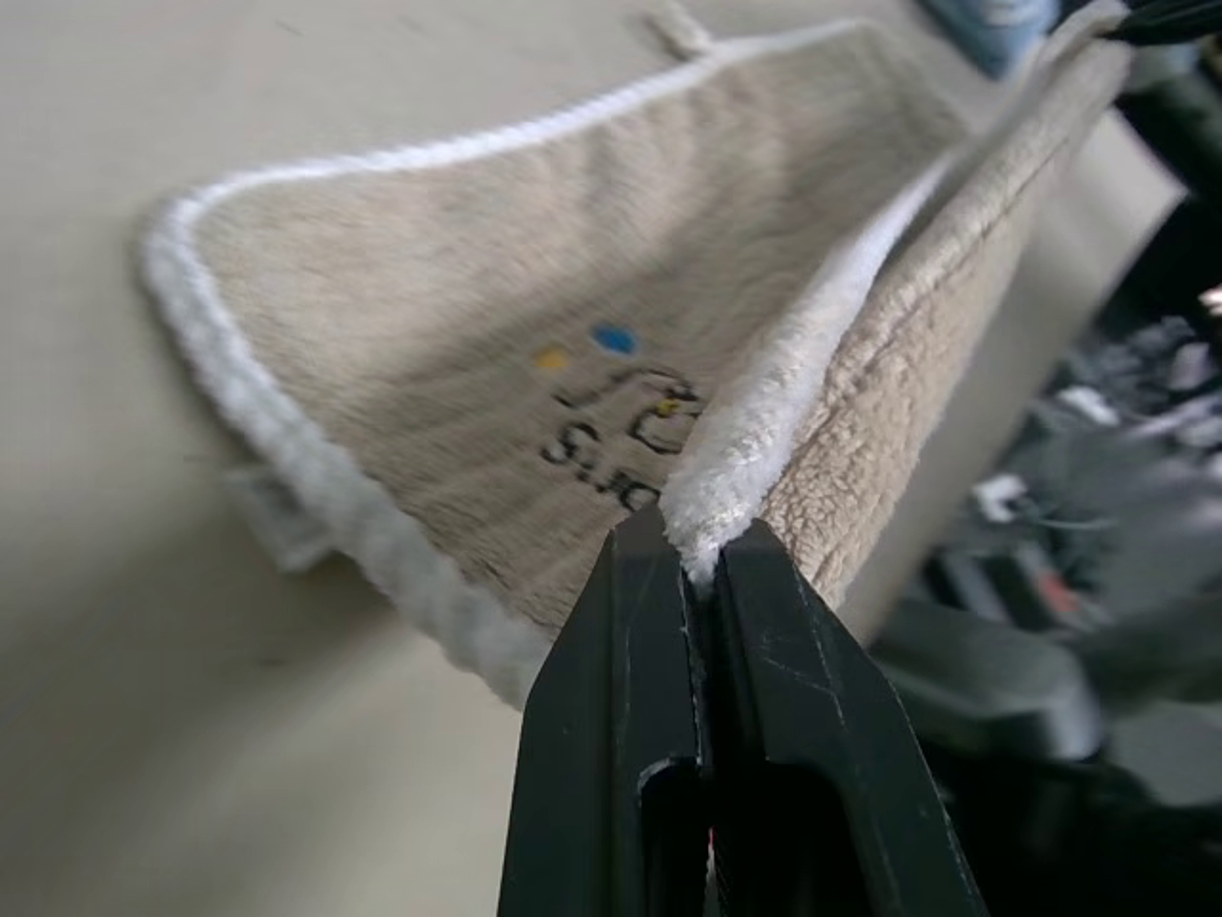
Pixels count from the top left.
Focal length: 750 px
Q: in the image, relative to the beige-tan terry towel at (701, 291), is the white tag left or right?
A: Left.
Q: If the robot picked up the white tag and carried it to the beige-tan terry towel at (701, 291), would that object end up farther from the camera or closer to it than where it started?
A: Farther.
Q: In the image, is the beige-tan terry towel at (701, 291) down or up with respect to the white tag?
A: Up.
